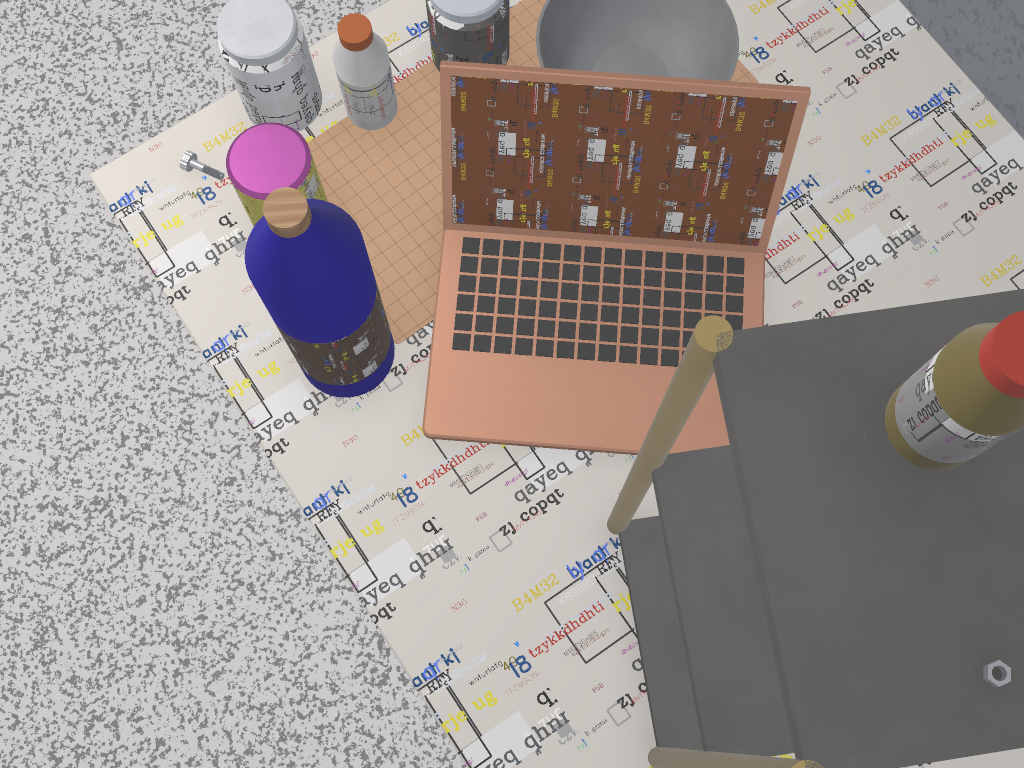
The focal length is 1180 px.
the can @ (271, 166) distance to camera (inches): 40
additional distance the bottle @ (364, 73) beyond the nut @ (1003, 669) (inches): 22
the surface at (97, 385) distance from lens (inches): 69
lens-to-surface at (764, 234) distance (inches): 43
